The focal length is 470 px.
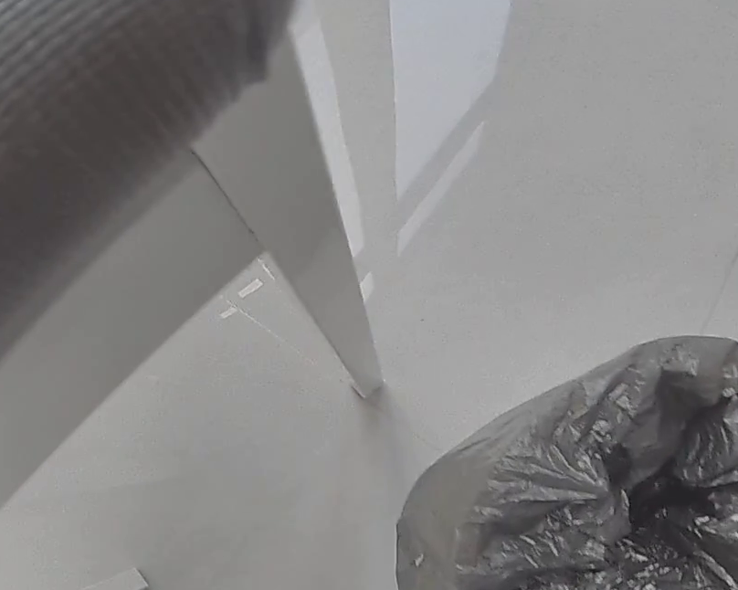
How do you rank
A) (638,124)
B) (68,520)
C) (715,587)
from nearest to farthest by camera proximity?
1. (715,587)
2. (68,520)
3. (638,124)

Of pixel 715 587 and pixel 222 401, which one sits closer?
pixel 715 587

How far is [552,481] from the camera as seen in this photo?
20.0cm

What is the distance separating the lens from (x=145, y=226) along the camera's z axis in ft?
0.278

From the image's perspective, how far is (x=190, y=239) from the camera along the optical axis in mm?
97

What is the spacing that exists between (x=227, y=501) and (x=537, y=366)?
33.9cm

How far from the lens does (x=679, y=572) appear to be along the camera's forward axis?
24.8 centimetres

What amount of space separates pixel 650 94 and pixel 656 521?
523 millimetres

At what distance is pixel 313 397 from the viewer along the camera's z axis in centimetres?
45.7

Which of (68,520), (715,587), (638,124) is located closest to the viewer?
(715,587)

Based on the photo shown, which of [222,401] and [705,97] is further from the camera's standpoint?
[705,97]

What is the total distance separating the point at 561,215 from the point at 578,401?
1.120ft

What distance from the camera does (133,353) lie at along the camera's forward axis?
10.9 centimetres

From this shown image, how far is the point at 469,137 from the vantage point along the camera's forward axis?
1.764 ft

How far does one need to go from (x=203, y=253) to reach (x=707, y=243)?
573 millimetres

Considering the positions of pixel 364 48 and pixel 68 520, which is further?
pixel 364 48

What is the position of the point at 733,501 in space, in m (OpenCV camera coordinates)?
(0.218, 0.111, 0.222)

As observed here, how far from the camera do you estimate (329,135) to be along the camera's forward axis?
55.5cm

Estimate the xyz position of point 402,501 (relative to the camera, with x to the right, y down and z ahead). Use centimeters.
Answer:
(3.4, 19.5, 42.2)

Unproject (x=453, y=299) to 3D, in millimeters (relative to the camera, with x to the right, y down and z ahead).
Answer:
(86, 3, 481)

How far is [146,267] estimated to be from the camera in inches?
3.65

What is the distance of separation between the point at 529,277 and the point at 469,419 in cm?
16.0

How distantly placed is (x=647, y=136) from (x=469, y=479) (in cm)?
51.2
